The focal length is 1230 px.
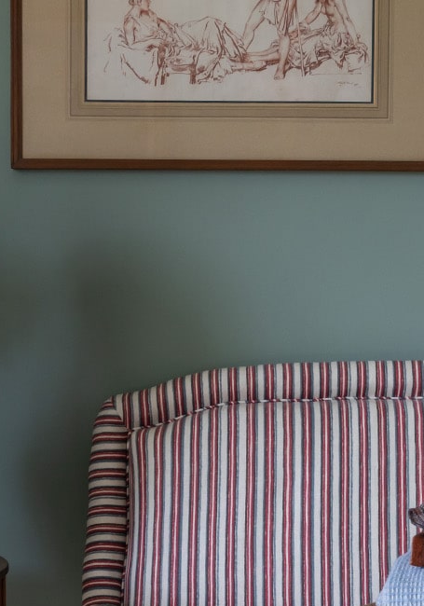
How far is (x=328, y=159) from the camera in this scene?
2388 millimetres

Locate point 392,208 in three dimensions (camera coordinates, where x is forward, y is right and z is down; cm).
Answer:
(241, 35, -18)

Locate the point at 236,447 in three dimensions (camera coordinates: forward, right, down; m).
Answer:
(2.17, 0.04, 0.26)

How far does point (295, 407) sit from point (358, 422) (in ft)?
0.38

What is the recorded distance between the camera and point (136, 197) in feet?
7.92

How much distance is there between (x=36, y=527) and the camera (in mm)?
2388

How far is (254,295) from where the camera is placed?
2.41 m

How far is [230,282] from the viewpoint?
2.41 meters

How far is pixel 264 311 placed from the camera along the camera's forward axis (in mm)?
2408

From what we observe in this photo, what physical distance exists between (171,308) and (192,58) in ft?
1.56

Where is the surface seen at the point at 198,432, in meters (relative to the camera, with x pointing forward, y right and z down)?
(2.19, -0.02, 0.23)

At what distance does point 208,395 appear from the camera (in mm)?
2240

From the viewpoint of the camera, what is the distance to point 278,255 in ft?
7.90

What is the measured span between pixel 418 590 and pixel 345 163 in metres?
0.94

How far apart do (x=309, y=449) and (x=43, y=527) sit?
58 cm

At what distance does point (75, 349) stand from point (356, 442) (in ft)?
1.97

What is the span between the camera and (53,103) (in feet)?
7.85

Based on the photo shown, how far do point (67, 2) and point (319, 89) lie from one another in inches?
19.9
